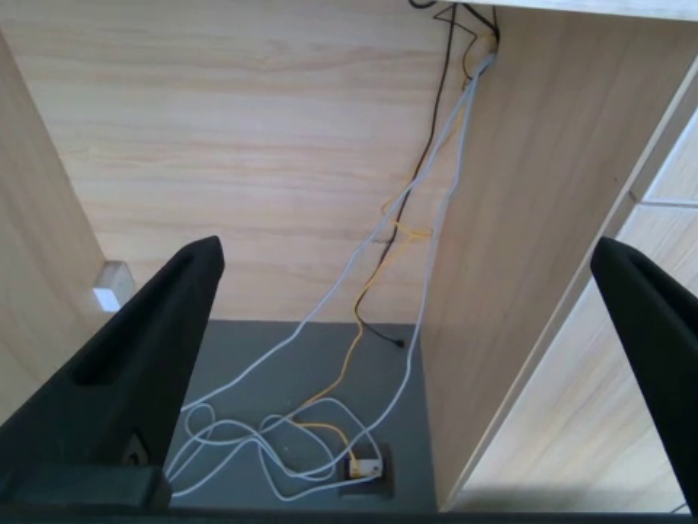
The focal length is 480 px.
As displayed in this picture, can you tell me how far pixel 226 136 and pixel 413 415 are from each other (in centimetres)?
68.8

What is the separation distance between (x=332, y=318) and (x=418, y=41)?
67.9 centimetres

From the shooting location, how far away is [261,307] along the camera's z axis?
1206 mm

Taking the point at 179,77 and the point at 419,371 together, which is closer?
the point at 179,77

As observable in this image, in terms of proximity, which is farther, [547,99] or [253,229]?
[253,229]

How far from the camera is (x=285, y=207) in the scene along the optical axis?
0.987 meters

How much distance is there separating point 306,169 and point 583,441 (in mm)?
632

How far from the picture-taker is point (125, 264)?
110.7cm

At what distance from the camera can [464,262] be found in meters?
0.826

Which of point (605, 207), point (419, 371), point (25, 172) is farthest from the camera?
point (419, 371)

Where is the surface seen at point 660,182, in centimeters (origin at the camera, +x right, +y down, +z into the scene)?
(21.3, -5.4, 32.8)

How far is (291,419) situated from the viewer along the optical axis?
1063 millimetres

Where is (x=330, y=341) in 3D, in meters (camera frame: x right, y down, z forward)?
(-0.041, 0.193, 1.184)

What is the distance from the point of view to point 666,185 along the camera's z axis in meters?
0.326

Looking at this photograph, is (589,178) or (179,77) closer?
(589,178)

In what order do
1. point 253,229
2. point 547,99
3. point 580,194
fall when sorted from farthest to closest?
point 253,229 → point 547,99 → point 580,194

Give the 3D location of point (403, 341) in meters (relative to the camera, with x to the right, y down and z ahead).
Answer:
(0.134, 0.195, 1.188)

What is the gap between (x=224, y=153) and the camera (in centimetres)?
90.8

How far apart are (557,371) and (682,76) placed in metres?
0.320

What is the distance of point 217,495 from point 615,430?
75.2cm

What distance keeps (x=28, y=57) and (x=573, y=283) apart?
0.855m

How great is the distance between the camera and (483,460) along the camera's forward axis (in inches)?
27.58

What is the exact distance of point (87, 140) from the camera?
0.905m
